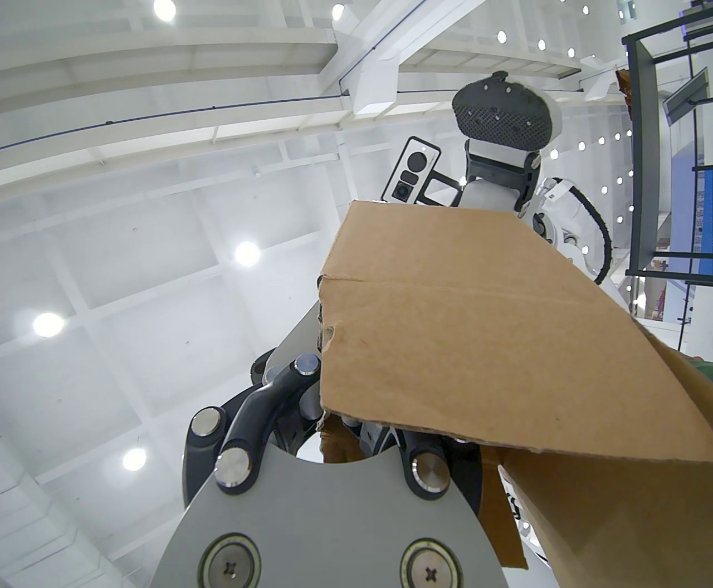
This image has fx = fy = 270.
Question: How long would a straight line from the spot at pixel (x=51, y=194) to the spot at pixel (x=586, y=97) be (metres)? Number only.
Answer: 8.411

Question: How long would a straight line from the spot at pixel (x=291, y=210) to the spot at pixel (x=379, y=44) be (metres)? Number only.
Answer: 2.294

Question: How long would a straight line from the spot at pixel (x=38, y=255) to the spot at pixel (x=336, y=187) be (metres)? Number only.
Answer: 3.737

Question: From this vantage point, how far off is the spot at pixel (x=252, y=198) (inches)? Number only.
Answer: 142.3

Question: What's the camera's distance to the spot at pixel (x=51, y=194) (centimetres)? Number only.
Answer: 291.4

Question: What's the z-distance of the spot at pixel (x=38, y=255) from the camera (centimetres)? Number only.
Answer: 306.9

